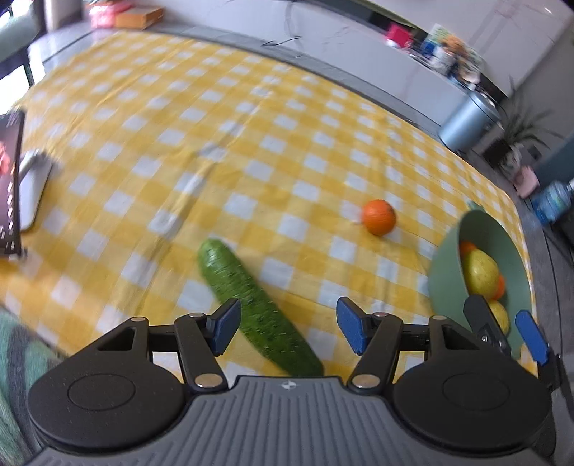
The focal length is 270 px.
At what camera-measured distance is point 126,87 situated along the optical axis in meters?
0.327

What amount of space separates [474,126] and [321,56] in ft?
3.352

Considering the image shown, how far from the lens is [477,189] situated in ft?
1.591

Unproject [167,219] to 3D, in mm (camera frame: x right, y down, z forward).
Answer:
(-124, -22, 256)

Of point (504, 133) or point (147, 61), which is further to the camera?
point (504, 133)

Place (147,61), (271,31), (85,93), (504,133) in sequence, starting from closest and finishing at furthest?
(85,93) < (147,61) < (271,31) < (504,133)

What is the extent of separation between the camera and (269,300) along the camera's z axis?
219mm

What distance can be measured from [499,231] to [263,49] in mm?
1558

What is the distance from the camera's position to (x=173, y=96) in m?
0.341

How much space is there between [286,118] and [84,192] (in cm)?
30.4

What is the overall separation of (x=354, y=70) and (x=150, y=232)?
1.662 metres

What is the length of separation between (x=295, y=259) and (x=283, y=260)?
0.044 feet

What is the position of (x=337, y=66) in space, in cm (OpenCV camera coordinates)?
(31.1, -109.3, 140.1)

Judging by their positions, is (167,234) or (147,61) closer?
(167,234)

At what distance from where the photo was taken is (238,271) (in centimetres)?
22.0

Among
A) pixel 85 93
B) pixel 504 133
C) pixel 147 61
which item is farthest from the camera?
pixel 504 133

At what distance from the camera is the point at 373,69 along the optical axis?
1.349 meters

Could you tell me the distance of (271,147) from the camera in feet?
1.127

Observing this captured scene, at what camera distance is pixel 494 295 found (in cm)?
26.2

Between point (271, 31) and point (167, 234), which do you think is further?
point (271, 31)

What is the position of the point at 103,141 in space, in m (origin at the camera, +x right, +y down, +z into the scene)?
(-0.241, -0.130, 0.272)

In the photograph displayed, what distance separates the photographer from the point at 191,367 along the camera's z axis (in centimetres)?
6.6

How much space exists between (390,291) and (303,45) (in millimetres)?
1637
